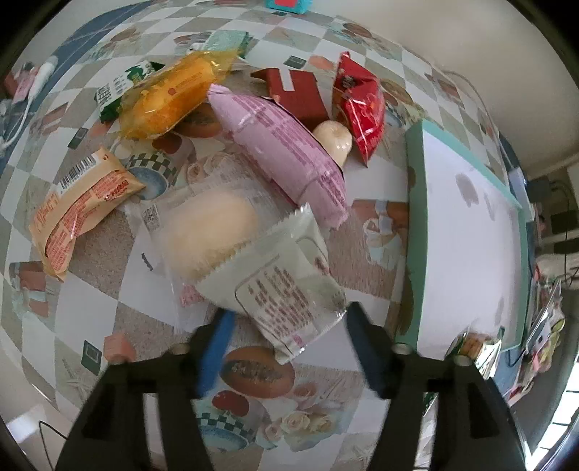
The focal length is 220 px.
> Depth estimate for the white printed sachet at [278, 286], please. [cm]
Maybe 10.3 cm.
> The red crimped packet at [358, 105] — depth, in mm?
Close to 118 mm.
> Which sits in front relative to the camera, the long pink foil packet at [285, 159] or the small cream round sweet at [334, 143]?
It looks like the long pink foil packet is nearer.
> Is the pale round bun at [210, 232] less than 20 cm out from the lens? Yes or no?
yes
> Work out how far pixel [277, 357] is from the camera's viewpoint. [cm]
12.7 cm.
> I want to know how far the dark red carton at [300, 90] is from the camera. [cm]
The camera is 14.6 cm from the dark red carton at [300, 90].
